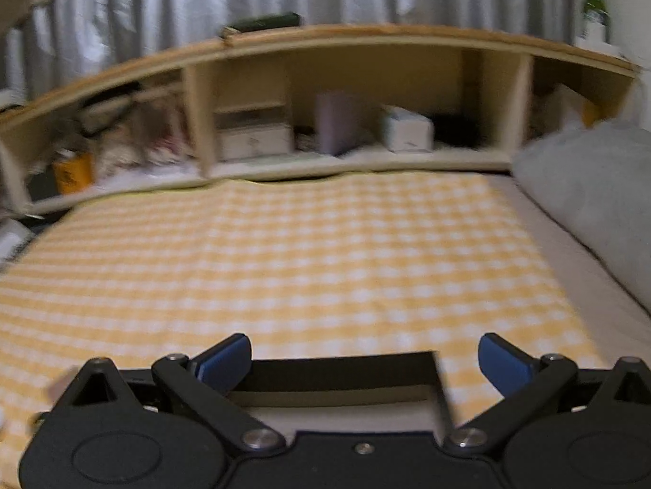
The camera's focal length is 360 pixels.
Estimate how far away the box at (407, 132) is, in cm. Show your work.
True span ≈ 9.3 cm
Edge pixels: (407, 110), (407, 151)
Apparent span = 151 - 110 = 41 px
Distance = focal length × true span / apparent span = 360 × 9.3 / 41 = 81.7 cm
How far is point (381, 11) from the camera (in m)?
0.80
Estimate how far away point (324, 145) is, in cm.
77.1
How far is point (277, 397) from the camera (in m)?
0.30
